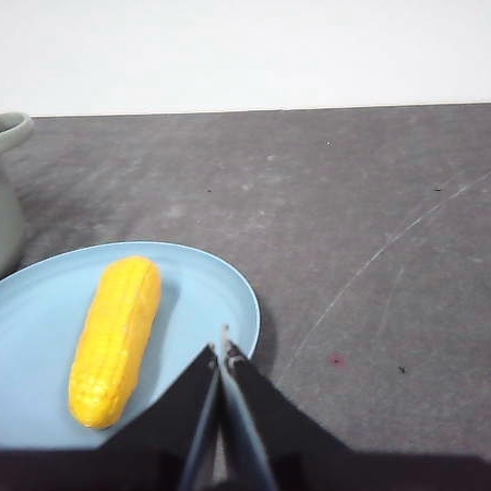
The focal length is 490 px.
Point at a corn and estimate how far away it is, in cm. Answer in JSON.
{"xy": [105, 371], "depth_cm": 25.6}
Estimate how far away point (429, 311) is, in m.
0.33
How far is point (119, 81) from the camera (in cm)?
77.3
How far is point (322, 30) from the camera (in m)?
0.68
